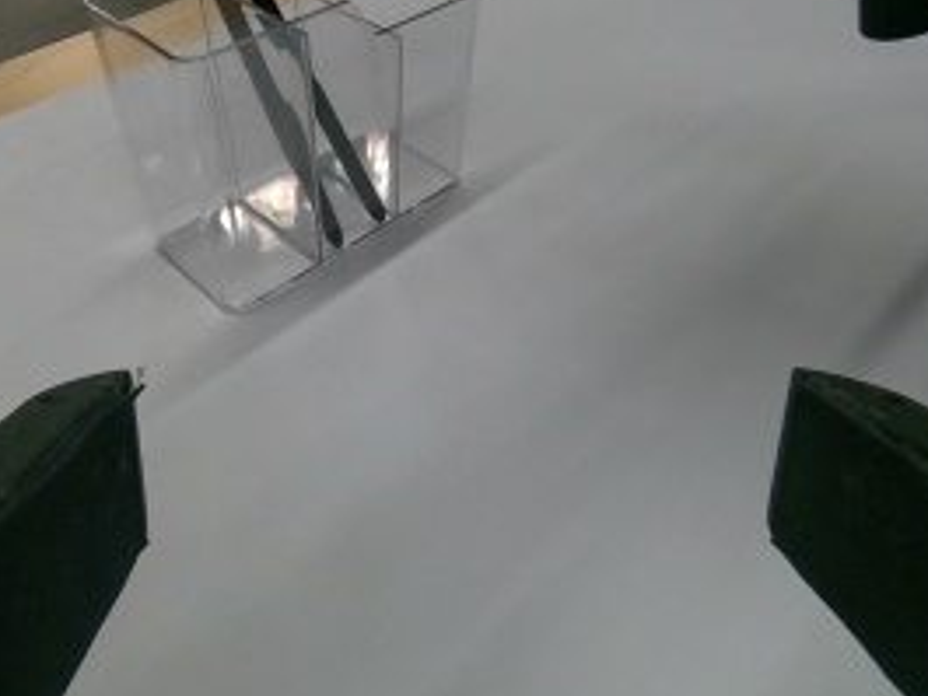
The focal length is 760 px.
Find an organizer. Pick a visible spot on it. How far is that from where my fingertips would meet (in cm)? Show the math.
Where the fingertips would meet: at (444, 413), depth ≈ 11.4 cm
Organizer: at (267, 103), depth ≈ 23.6 cm
Ahead = object depth - fingertip depth = 23.6 - 11.4 = 12.2 cm
Right of the fingertips ≈ -4.4 cm
Down from the fingertips ≈ -8.9 cm
Distance = sqrt(ahead^2 + right^2 + down^2) = sqrt(12.2^2 + (-4.4)^2 + (-8.9)^2) = 15.7 cm
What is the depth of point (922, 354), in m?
0.273
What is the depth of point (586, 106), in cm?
38.4
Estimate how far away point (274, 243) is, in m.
0.277
